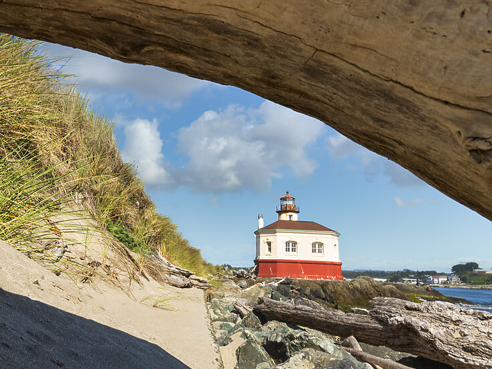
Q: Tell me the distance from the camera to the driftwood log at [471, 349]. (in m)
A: 4.07 m
